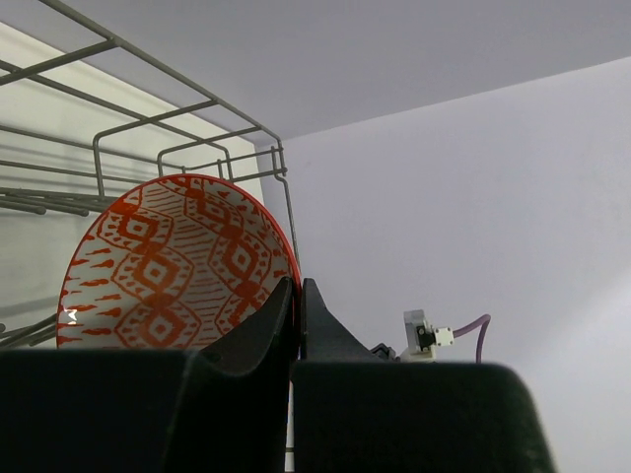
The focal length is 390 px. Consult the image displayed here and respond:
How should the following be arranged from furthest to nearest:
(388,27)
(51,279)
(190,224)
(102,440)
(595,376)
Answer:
(595,376)
(388,27)
(51,279)
(190,224)
(102,440)

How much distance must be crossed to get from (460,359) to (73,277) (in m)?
0.755

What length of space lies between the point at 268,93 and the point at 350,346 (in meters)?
0.542

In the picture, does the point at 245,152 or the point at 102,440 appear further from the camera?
the point at 245,152

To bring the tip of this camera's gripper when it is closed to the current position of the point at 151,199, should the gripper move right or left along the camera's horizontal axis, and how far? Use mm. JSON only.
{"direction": "left", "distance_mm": 69}

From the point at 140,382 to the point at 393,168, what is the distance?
0.789 metres

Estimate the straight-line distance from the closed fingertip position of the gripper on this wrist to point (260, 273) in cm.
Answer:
4.0

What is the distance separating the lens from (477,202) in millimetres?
749

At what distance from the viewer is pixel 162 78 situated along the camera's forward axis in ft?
1.498

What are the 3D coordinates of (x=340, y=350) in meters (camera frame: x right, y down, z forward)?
(0.005, 0.023, 0.079)

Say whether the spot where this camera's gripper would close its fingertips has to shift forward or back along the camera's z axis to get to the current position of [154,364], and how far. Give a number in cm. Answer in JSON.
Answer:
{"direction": "back", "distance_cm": 11.6}

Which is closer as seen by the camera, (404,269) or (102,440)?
(102,440)

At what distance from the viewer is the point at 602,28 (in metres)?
0.541

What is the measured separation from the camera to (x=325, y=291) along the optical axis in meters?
0.836

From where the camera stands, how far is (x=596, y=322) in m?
0.706

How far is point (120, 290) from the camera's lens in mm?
182

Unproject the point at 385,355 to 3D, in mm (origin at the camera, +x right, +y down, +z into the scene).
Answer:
(80, 129, 427)

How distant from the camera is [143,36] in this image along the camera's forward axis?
369mm

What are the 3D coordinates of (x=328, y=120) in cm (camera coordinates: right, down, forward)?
(2.8, -22.8, 74.5)

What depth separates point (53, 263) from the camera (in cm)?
31.9

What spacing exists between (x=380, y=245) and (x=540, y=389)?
0.415m

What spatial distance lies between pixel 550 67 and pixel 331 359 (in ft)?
2.562

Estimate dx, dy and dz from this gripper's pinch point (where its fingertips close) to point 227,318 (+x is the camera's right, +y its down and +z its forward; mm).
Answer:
(-36, 21, 37)

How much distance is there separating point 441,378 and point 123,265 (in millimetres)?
182

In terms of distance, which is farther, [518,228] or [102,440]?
[518,228]

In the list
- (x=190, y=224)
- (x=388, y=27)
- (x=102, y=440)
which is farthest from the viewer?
(x=388, y=27)

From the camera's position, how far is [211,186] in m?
0.169
